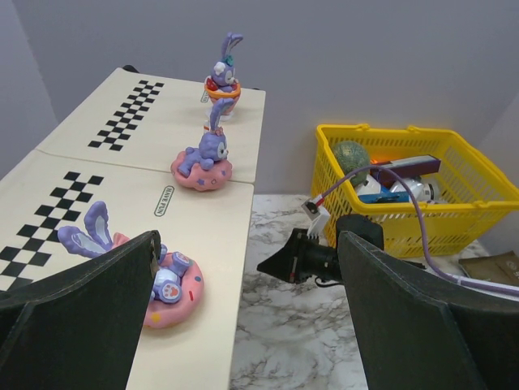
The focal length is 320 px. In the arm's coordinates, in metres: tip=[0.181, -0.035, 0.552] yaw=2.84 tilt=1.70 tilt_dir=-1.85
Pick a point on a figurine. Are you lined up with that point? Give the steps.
Figurine: at (222, 84)
Going straight down, the gripper lands at: (230, 344)
Error right in the picture ≈ -0.036 m
Error up in the picture ≈ 0.302 m
Picture right, in the arm's axes = (cos(yaw), sin(yaw)) = (cos(2.84), sin(2.84)) = (-0.955, 0.297)
Picture up, in the arm's axes = (-sin(yaw), cos(yaw)) = (-0.297, -0.955)
Move = error right * picture right + error up * picture up = -0.036 * (-0.955, 0.297) + 0.302 * (-0.297, -0.955) = (-0.055, -0.299) m
Target = tip + move = (0.181, -0.035) + (-0.055, -0.299) = (0.126, -0.334) m
Distance to move = sqrt((-0.055)^2 + (-0.299)^2) = 0.304 m
Lined up (within 0.02 m)? 0.304 >= 0.02, so no
